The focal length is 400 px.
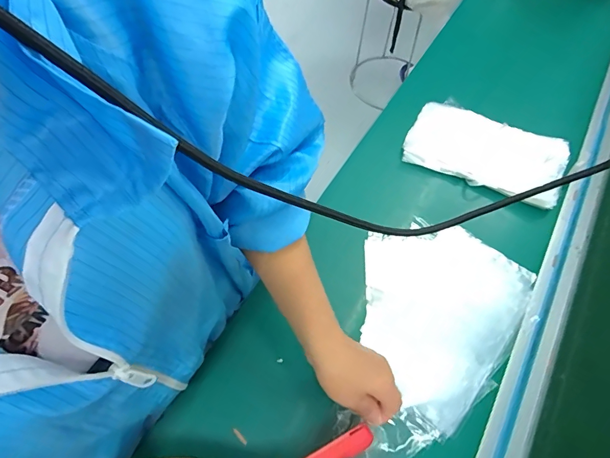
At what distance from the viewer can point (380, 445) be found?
40.6 centimetres

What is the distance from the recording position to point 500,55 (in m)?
1.068

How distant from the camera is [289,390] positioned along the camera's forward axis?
44.3 centimetres

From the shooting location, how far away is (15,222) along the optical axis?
0.503 ft

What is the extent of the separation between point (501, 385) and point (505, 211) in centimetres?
24.6

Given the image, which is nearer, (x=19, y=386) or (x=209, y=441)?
(x=19, y=386)

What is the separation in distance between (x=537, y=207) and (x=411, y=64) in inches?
54.31

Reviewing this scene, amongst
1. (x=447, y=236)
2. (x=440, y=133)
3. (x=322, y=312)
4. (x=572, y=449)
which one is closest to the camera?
(x=322, y=312)

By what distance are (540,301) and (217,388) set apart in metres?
0.406

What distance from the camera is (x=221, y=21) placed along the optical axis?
173mm

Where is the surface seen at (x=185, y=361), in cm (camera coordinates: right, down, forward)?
(-10.3, 11.4, 33.8)

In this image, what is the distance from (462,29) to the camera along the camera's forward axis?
1050 millimetres

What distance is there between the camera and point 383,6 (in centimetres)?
150.6

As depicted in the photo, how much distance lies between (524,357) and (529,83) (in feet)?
2.952

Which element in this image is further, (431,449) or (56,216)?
(431,449)

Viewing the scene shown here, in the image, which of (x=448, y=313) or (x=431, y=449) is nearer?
(x=431, y=449)

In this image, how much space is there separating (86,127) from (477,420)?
0.456 metres

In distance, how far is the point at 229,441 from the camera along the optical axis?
0.410 metres

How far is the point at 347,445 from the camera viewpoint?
0.354 m

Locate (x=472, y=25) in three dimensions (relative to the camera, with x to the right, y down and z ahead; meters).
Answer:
(0.438, -0.531, 1.033)

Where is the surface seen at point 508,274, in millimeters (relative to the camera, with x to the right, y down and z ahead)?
(262, 58, 510)

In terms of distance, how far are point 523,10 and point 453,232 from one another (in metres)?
0.751

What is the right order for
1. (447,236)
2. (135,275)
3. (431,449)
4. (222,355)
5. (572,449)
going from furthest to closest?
(572,449), (447,236), (222,355), (431,449), (135,275)
